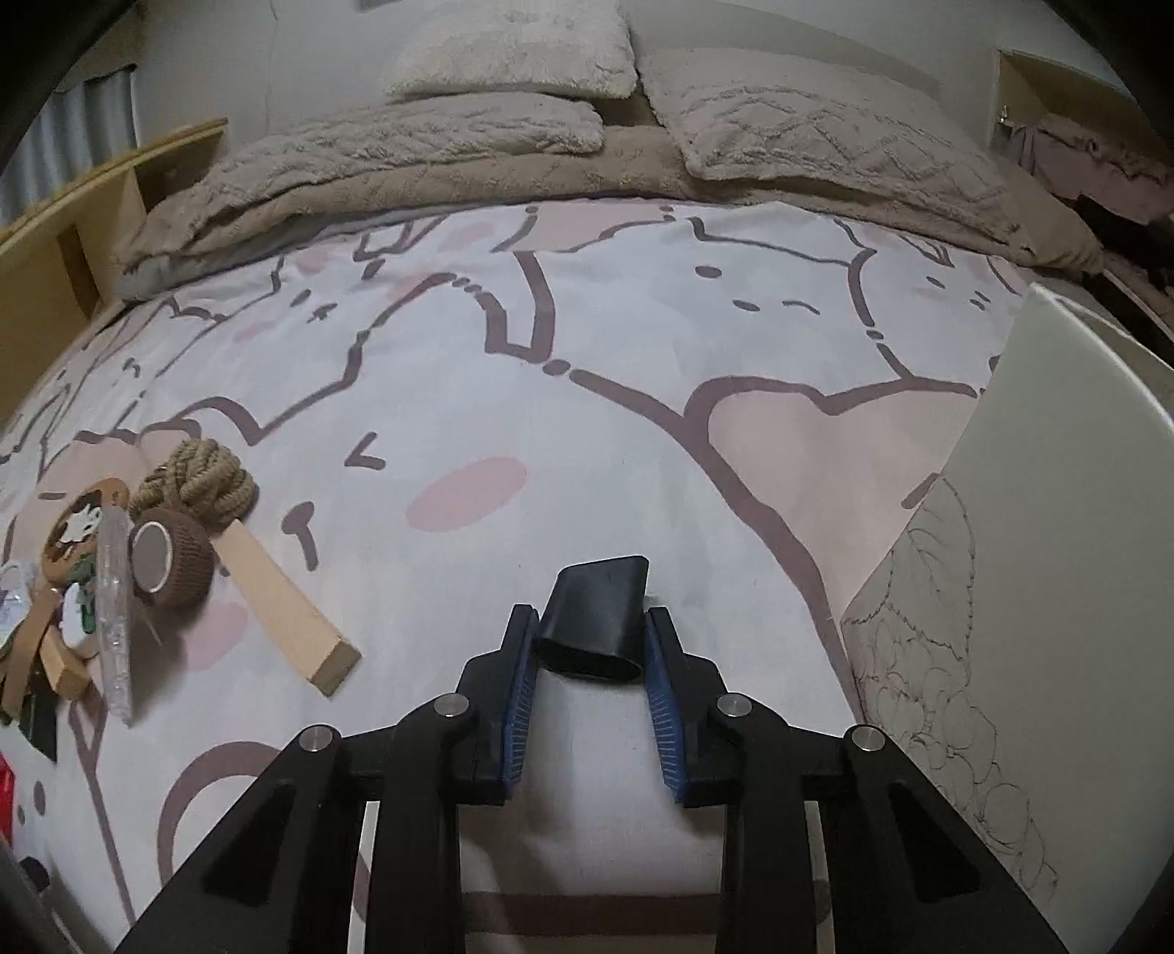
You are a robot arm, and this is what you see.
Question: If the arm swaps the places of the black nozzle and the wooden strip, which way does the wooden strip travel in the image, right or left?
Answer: right

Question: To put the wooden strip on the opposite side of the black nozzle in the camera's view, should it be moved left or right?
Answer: right

